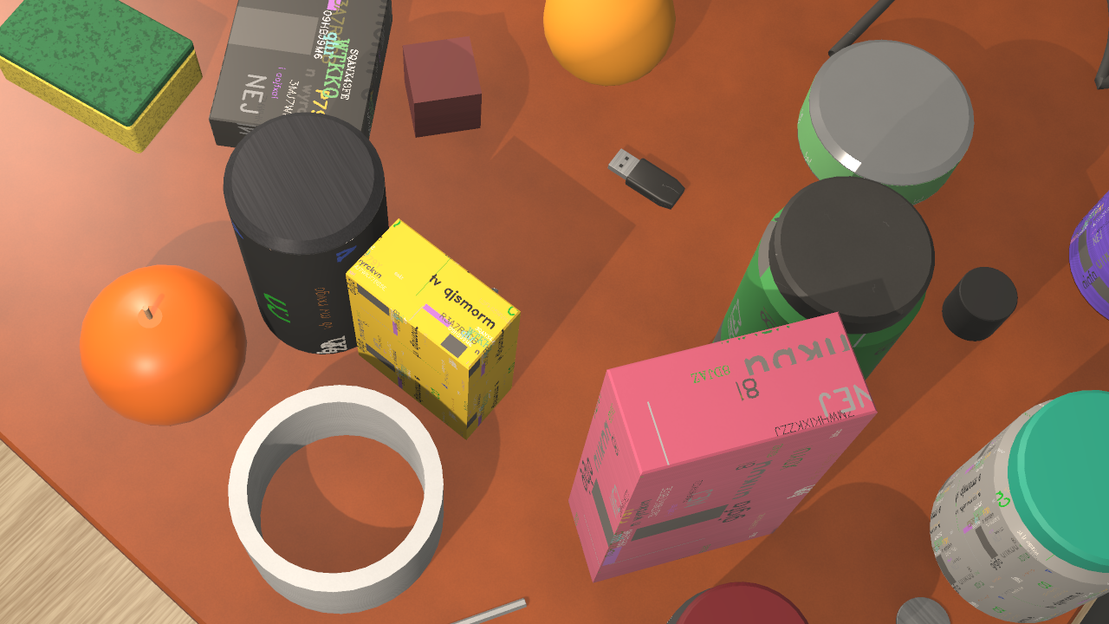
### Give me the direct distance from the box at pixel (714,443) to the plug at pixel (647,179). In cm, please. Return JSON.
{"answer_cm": 25.8}

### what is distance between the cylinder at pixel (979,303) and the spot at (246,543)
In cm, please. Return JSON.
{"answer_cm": 36.2}

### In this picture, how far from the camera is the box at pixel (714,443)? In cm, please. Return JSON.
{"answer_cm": 49.4}

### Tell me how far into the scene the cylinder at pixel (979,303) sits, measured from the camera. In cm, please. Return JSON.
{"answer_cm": 68.9}

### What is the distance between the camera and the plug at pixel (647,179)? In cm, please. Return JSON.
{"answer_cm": 72.5}

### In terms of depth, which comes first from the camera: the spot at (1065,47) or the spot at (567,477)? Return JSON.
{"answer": "spot at (567,477)"}

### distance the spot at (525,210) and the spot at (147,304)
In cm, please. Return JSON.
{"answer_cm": 19.9}

